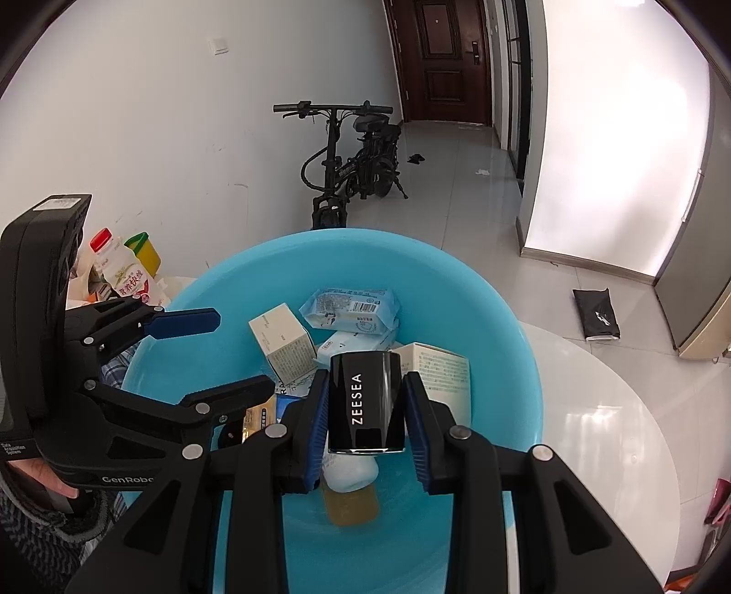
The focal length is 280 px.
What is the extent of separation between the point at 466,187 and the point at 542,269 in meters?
0.97

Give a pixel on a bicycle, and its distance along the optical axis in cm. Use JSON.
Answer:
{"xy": [352, 169], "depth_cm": 132.9}

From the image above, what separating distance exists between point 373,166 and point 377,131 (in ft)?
0.72

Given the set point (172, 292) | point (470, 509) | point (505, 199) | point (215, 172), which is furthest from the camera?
point (505, 199)

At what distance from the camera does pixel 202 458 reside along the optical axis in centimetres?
5.9

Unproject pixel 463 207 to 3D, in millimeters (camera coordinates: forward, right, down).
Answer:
(1729, 666, -668)

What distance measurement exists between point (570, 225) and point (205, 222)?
1.68 metres

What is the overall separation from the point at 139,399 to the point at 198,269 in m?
1.05

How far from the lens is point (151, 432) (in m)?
0.09

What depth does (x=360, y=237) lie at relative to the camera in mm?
250

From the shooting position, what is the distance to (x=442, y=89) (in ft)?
8.94

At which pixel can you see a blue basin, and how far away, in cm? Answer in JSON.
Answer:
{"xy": [512, 329], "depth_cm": 16.0}

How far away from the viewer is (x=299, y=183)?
1490 millimetres

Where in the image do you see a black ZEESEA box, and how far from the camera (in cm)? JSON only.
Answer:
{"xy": [366, 405], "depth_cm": 10.2}

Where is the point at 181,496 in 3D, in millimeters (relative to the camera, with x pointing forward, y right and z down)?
(44, -43, 45)

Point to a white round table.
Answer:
(608, 434)

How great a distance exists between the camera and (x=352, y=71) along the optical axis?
173.1 cm

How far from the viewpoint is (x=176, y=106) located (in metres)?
0.64

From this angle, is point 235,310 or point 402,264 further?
point 235,310

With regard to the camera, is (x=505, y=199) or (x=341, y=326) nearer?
(x=341, y=326)

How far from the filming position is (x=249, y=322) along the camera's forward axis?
0.833ft
